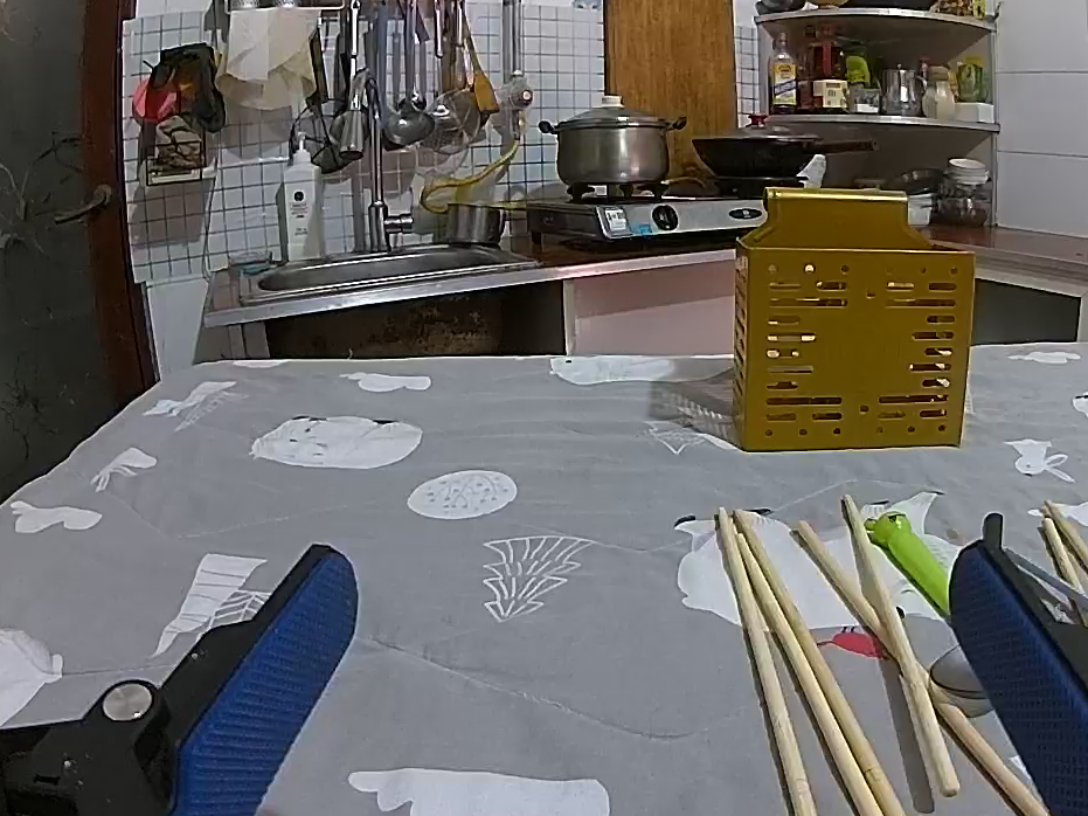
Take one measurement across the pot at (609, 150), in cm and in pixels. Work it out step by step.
Physical size ≈ 24.6 cm
Opposite edges: (557, 150), (671, 138)
Size in pixels = √((671 − 557)² + (150 − 138)²) = 115 px
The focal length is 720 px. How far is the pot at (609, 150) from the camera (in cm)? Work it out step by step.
Depth = focal length × physical size ÷ size in pixels = 720 × 24.6 ÷ 115 = 154.0 cm
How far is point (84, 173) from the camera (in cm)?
119.1
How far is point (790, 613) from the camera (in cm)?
28.0
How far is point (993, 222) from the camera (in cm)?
203.9
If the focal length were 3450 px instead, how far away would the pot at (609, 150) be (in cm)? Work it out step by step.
Depth = focal length × physical size ÷ size in pixels = 3450 × 24.6 ÷ 115 = 738.0 cm
